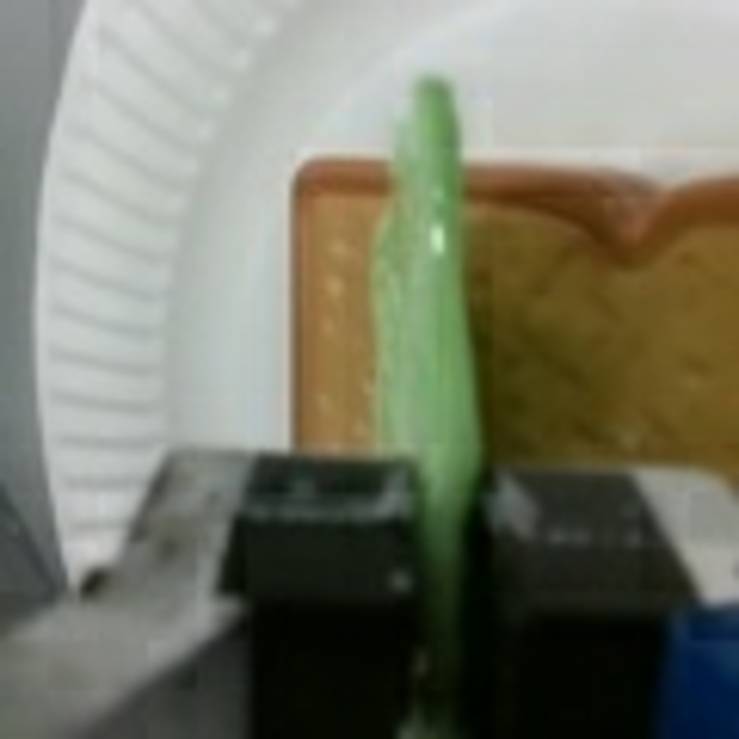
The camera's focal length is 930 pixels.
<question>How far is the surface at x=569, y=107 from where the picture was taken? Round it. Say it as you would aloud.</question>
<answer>five inches</answer>
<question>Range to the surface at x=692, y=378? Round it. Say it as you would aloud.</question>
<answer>four inches</answer>
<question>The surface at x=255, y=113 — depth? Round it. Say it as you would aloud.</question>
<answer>six inches</answer>
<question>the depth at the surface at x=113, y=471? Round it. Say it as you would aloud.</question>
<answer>seven inches</answer>
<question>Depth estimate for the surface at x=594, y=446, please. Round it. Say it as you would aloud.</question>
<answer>four inches</answer>
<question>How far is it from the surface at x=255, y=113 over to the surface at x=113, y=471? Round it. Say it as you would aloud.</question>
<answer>three inches</answer>
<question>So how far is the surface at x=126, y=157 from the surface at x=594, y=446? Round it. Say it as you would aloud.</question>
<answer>four inches</answer>
